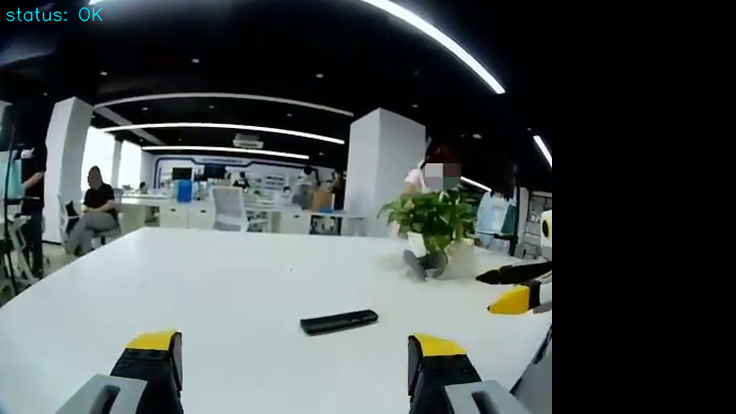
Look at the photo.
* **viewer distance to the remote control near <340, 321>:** 35cm
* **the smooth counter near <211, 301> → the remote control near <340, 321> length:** 25cm
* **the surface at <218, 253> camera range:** 76cm
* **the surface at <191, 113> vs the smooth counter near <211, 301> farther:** the surface at <191, 113>
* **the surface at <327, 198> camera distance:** 322cm
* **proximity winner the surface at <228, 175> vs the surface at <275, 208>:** the surface at <275, 208>
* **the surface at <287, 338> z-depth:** 31cm
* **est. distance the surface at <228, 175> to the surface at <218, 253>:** 496cm
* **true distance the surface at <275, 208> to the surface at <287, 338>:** 275cm
